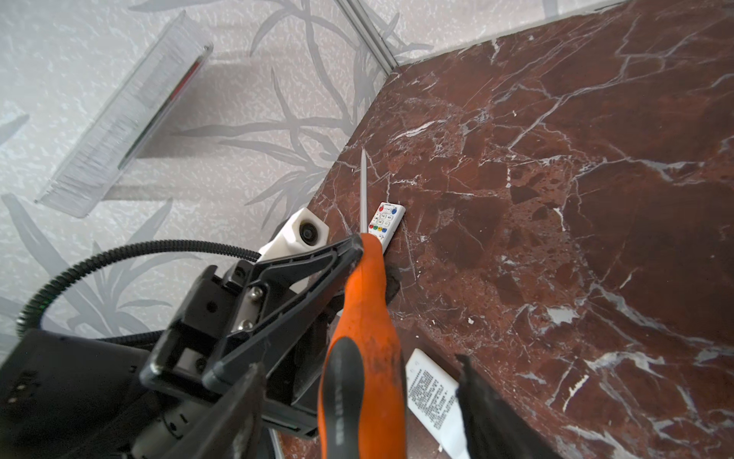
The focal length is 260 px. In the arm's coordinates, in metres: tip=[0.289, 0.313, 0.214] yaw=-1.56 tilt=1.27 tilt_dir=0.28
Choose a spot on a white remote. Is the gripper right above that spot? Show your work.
White remote: at (388, 215)
Going straight down, the gripper lands at: (354, 379)
Gap right in the picture ~ -0.086 m (as if seen from straight overhead; perspective puts the point's pixel right of the landing spot)
Gap up in the picture ~ 0.261 m
Picture right, in the arm's axes = (cos(yaw), sin(yaw)) = (cos(-1.56), sin(-1.56)) = (0.011, -1.000)
Picture up, in the arm's axes = (-sin(yaw), cos(yaw)) = (1.000, 0.011)
Move = gap right * picture right + gap up * picture up = -0.086 * (0.011, -1.000) + 0.261 * (1.000, 0.011) = (0.260, 0.089) m
Goal = tip + move = (0.289, 0.313) + (0.260, 0.089) = (0.549, 0.402) m
Length of the move = sqrt(0.260**2 + 0.089**2) = 0.275 m
Lined up (within 0.02 m)? 0.275 >= 0.02, so no
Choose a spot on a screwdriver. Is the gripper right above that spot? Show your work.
Screwdriver: at (363, 378)
Going straight down, the gripper lands at: (354, 379)
Gap right in the picture ~ 0.013 m
Gap up in the picture ~ -0.003 m
Picture right, in the arm's axes = (cos(yaw), sin(yaw)) = (cos(-1.56), sin(-1.56)) = (0.011, -1.000)
Picture up, in the arm's axes = (-sin(yaw), cos(yaw)) = (1.000, 0.011)
Move = gap right * picture right + gap up * picture up = 0.013 * (0.011, -1.000) + (-0.003) * (1.000, 0.011) = (-0.003, -0.013) m
Goal = tip + move = (0.289, 0.313) + (-0.003, -0.013) = (0.286, 0.300) m
Length of the move = sqrt((-0.003)**2 + (-0.013)**2) = 0.013 m
Lined up (within 0.02 m)? 0.013 < 0.02, so yes
